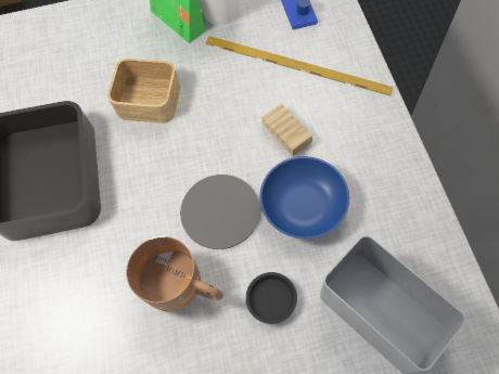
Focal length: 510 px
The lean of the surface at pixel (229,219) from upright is 90°.
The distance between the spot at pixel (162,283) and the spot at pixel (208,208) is 112 millimeters.
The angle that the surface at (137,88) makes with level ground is 0°.
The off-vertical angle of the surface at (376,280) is 90°.
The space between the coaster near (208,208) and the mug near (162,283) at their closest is 21 millimeters.
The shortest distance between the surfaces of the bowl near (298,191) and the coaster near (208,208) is 14 millimeters.
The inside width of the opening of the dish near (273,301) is 54 millimeters.
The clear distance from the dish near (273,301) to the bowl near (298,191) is 47 millimeters.
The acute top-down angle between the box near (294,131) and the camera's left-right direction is 52°.
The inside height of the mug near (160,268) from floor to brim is 53 millimeters.
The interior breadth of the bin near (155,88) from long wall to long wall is 70 millimeters.
